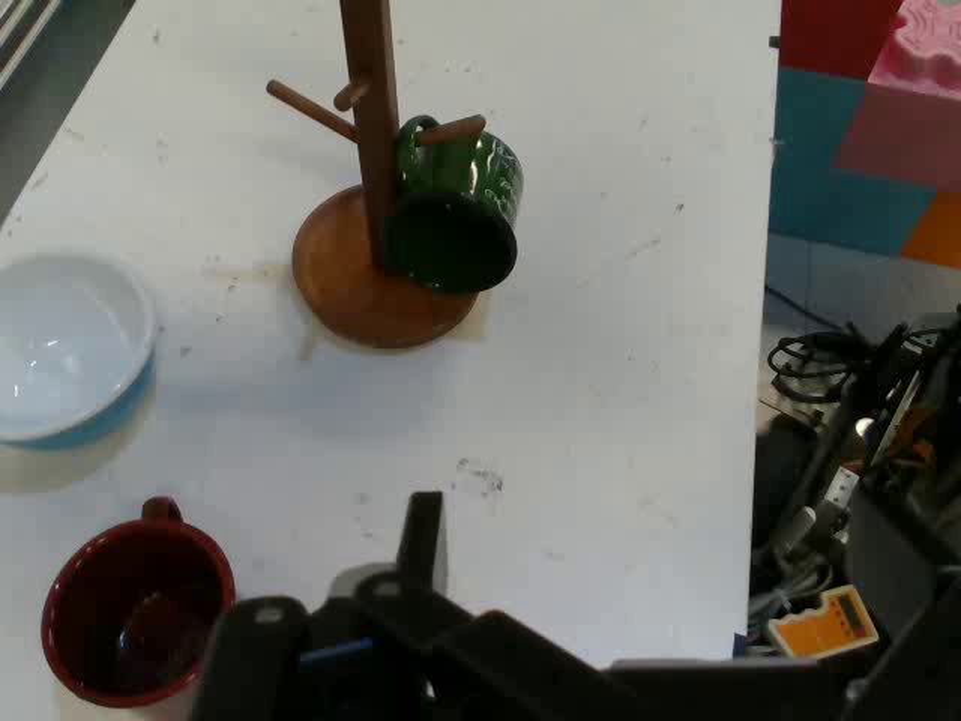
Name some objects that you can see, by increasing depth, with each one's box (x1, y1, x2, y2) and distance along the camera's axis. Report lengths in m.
- dark red mug: [41, 497, 236, 707]; 0.555 m
- green mug: [384, 116, 523, 293]; 0.607 m
- light blue bowl: [0, 254, 158, 443]; 0.644 m
- wooden mug tree: [267, 0, 485, 348]; 0.688 m
- black cable: [767, 329, 872, 404]; 1.170 m
- pink plastic object: [835, 0, 961, 191]; 1.206 m

